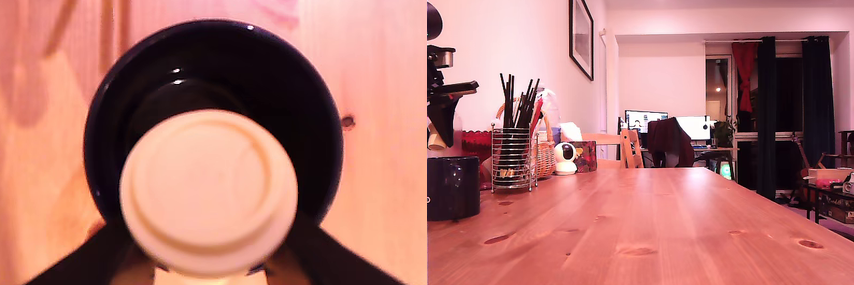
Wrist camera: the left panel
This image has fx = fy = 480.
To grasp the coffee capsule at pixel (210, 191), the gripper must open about 1.4 inches.
